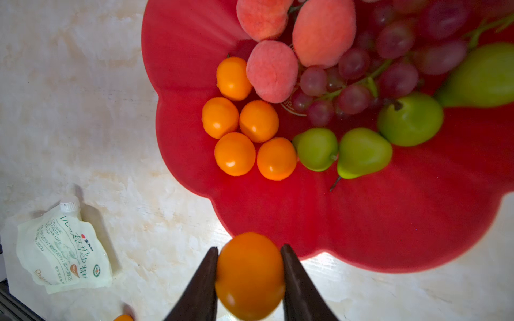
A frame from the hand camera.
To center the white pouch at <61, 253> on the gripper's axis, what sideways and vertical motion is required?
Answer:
32.2 cm to the left, 19.7 cm down
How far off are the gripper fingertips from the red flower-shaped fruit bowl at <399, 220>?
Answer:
9.3 cm
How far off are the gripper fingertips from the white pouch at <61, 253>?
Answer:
40.4 cm
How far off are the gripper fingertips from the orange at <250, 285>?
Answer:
2.2 cm
